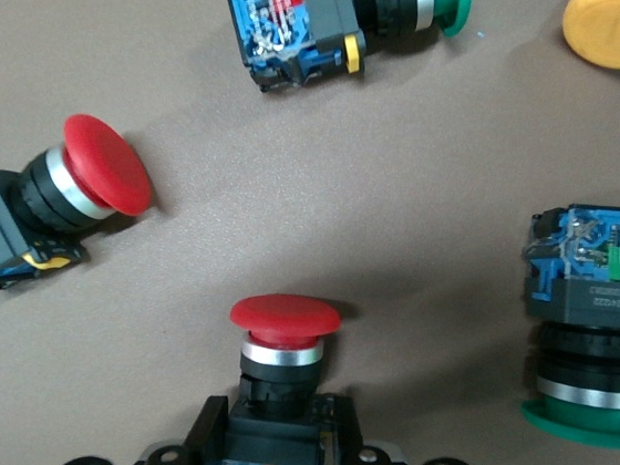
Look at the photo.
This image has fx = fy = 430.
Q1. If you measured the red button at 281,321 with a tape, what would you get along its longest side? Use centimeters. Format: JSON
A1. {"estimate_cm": 3.7}

